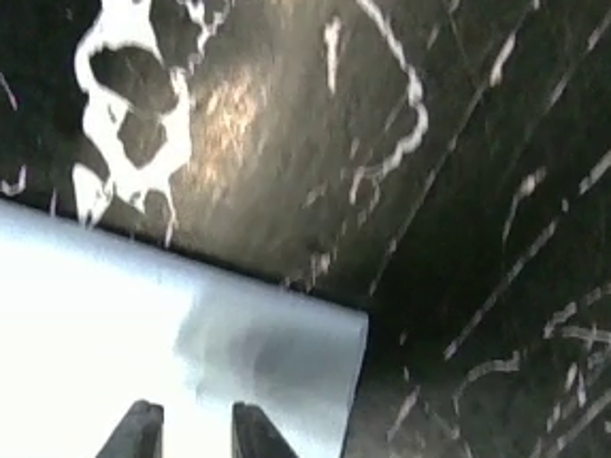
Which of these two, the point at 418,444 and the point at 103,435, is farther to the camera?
the point at 418,444

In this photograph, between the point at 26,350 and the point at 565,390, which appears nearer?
the point at 565,390

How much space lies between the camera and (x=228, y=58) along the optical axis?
0.442ft

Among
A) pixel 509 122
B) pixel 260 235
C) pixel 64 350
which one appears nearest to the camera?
pixel 509 122

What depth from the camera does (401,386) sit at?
147 millimetres

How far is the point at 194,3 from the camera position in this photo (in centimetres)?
13.3

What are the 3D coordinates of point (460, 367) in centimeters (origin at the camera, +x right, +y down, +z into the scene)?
(2.5, 2.3, 14.1)

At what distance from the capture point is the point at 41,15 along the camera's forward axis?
14.3 cm

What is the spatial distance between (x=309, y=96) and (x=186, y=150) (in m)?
0.025

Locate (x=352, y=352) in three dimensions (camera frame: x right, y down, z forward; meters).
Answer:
(0.008, 0.021, 0.142)

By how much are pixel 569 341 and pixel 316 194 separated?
45 mm

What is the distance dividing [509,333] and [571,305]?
0.035 ft

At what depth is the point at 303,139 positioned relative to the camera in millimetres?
136

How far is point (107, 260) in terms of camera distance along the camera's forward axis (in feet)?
0.518

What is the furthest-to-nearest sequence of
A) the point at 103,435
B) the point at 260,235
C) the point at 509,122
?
the point at 260,235
the point at 509,122
the point at 103,435

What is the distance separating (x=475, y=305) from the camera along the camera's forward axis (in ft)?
0.446

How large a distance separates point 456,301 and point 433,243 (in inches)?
0.41

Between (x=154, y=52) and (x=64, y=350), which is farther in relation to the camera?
(x=64, y=350)

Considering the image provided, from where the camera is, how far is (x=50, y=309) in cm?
16.9

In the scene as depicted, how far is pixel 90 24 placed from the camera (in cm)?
14.1

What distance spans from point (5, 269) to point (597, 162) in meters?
0.115

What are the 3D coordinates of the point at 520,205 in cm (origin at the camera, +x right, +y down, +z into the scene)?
(3.1, -0.3, 12.8)
